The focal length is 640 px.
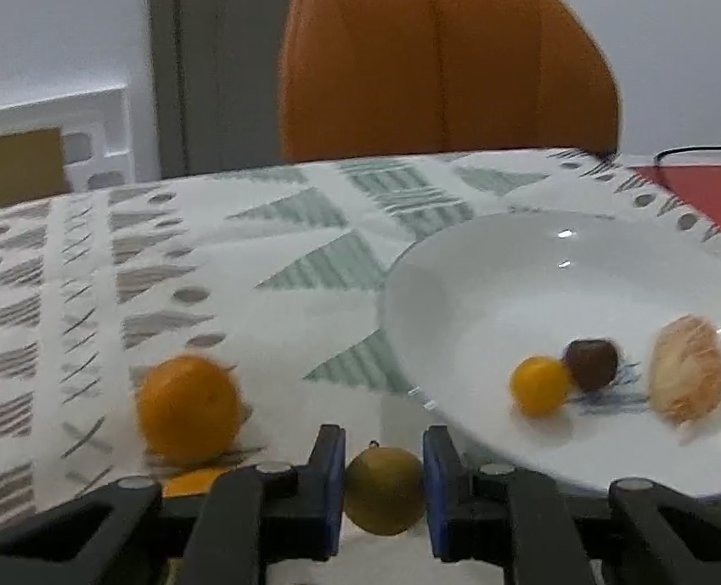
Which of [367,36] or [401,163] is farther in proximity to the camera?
[367,36]

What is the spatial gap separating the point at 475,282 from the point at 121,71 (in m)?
1.436

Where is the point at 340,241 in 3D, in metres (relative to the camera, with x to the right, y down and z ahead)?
(-0.012, -0.030, 0.377)

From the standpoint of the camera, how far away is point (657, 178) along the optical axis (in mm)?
524

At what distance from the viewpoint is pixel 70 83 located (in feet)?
4.680

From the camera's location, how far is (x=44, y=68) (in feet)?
4.540

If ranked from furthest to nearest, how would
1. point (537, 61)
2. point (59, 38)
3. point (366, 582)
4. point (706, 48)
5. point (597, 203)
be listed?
point (59, 38), point (706, 48), point (537, 61), point (597, 203), point (366, 582)

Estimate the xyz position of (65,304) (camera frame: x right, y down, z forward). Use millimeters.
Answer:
(-161, 6, 319)

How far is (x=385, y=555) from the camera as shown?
0.656ft

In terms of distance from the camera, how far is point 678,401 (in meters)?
0.246

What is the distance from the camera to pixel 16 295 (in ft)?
1.075

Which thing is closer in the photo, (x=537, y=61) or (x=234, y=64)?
(x=537, y=61)

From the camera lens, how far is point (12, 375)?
0.267 metres

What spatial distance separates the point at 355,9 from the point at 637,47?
27.65 inches

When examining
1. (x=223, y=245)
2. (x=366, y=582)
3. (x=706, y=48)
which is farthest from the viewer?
(x=706, y=48)

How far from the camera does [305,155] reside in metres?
0.642

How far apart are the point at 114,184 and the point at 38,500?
1.489 metres

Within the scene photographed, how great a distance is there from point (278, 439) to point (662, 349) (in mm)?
182

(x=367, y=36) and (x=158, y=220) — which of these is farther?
(x=367, y=36)

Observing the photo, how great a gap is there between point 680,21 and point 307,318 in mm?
1016

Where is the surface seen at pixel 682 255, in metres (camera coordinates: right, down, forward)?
(0.175, -0.020, 0.313)

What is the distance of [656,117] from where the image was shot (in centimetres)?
108.2

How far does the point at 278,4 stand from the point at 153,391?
1.493 m
